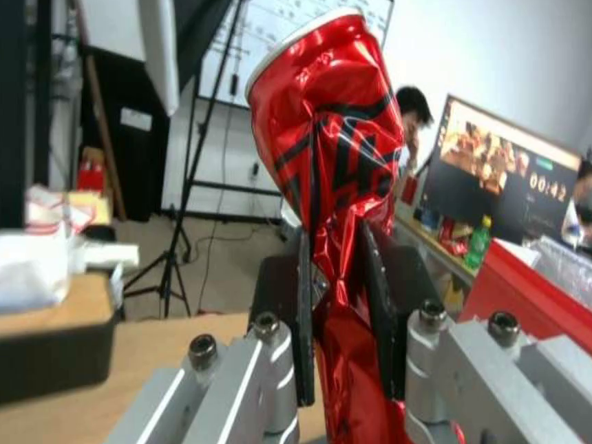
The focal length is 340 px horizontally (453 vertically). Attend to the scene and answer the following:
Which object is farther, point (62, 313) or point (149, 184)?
point (149, 184)

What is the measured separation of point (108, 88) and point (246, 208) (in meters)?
1.218

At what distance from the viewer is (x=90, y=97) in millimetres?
2145

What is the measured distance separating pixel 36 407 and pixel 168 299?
121.0 centimetres

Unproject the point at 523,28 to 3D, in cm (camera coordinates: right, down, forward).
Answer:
(249.0, -158.9, 355.1)

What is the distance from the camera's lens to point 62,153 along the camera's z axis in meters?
1.327

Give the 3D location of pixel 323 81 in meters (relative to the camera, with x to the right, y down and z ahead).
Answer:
(0.010, -0.039, 0.125)

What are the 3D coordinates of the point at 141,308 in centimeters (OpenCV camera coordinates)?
(-77.8, 32.9, 170.8)

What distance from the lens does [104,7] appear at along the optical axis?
2073mm

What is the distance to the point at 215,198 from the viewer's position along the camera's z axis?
2769mm

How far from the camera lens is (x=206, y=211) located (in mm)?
2759

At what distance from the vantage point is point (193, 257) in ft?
7.569

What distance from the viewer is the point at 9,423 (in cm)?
39.8

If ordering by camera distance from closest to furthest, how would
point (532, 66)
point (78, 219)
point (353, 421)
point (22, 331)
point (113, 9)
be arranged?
point (353, 421), point (22, 331), point (78, 219), point (113, 9), point (532, 66)

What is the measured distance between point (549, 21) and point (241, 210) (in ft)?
12.568

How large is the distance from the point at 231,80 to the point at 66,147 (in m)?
1.174

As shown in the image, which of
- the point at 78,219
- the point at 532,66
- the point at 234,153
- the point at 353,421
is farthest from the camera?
the point at 532,66

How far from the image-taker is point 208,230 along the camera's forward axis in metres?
2.673

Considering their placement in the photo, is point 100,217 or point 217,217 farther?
point 217,217

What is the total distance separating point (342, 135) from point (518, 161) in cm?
153.3

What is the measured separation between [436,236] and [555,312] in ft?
4.136

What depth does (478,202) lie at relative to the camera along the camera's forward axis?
1385 mm
